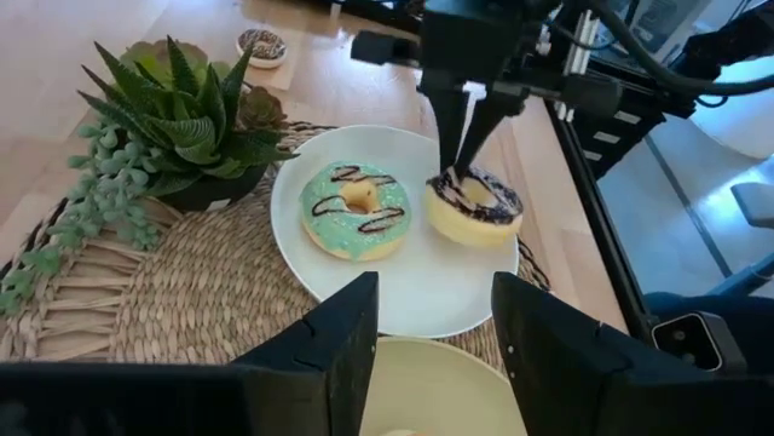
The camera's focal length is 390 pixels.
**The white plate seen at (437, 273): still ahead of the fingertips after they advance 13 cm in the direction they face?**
Yes.

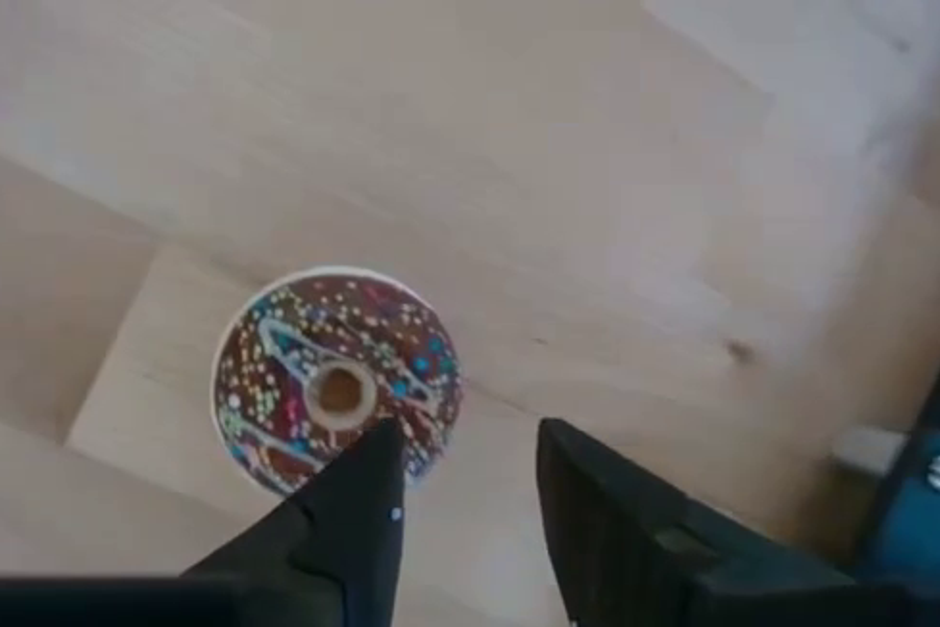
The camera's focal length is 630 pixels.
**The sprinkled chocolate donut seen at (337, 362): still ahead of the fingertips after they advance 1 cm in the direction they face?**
Yes.

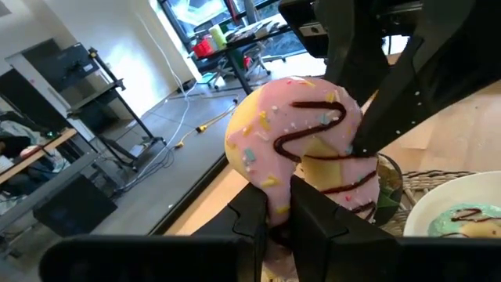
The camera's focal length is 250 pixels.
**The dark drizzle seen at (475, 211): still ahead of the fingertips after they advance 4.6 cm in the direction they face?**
Yes.

